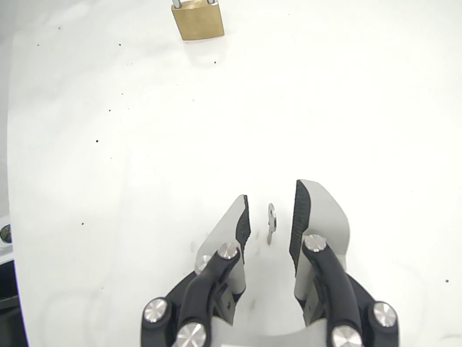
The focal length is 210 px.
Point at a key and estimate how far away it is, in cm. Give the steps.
Position in the image: (271, 223)
Opposite edges: (271, 239), (272, 204)
Size in pixels = sqrt((272 - 271)^2 + (239 - 204)^2) = 35 px
Physical size ≈ 2.7 cm
Depth = focal length * physical size / size in pixels = 210 * 2.7 / 35 = 16.2 cm
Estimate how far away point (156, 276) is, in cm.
15.3
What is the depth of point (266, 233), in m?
0.157
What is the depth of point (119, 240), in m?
0.161
